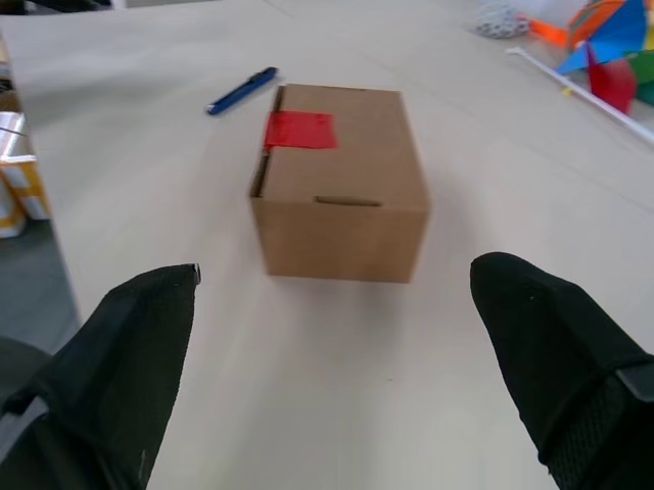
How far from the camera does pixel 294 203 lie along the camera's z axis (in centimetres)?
21.1

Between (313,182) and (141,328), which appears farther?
(313,182)

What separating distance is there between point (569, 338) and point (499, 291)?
0.90 inches

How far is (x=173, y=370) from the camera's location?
8.3cm

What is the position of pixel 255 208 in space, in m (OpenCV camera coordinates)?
(-0.033, -0.017, 0.214)

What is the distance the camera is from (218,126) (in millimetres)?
395

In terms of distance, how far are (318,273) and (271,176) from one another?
6.7 cm

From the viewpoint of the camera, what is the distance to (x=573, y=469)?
0.064 m

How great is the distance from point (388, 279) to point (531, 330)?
0.175 meters

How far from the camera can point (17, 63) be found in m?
0.493

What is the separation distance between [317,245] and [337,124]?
0.297 feet

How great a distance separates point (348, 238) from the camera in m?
0.226

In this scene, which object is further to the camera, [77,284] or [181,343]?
[77,284]

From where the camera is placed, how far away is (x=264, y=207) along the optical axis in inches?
8.41

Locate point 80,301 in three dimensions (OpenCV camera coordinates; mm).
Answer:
(-145, 37, 243)

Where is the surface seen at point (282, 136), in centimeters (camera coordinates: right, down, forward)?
(-2.2, -6.7, 25.5)

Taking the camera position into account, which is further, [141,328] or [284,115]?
[284,115]

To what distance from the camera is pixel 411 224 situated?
216mm

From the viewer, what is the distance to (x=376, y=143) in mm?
254
